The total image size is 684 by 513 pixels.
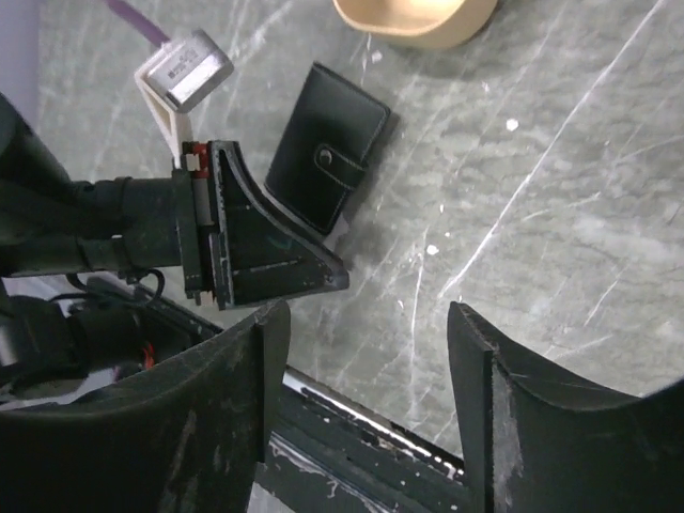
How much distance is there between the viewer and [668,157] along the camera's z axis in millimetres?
226

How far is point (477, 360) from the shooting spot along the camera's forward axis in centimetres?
9.3

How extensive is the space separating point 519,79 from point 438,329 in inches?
6.64

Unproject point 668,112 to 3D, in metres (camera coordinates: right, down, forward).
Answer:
(0.170, -0.075, 0.225)

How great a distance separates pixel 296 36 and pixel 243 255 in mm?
190

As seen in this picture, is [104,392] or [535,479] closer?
[535,479]

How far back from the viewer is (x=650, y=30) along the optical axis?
0.743 feet

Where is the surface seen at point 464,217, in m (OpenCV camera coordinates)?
(0.080, -0.026, 0.297)

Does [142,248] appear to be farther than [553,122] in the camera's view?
Yes

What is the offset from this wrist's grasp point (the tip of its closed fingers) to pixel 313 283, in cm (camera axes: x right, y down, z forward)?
(-2.7, 0.0, 16.3)

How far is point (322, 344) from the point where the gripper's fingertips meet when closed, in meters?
0.238

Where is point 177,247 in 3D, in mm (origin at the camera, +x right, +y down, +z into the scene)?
(-97, -5, 288)

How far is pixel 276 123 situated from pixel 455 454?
29.0 centimetres

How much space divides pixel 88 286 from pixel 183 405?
0.519 metres

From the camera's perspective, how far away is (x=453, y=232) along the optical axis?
30.3 centimetres

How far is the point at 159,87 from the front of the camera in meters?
0.263

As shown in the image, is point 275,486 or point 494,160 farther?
point 275,486

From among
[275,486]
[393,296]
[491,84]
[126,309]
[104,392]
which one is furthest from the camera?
[126,309]

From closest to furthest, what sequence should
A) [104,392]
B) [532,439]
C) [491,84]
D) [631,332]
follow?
[532,439], [104,392], [631,332], [491,84]

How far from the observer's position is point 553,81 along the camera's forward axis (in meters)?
0.257

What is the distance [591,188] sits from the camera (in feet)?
0.820

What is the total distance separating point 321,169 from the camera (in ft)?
1.117

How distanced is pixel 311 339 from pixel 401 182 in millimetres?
151

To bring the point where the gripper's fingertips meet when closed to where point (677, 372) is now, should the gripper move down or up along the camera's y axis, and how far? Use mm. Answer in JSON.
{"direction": "down", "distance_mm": 45}

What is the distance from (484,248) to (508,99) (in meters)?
0.093

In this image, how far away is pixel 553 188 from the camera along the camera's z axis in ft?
0.862

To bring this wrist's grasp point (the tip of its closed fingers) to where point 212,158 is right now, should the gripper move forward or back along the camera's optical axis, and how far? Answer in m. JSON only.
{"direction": "forward", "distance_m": 0.122}
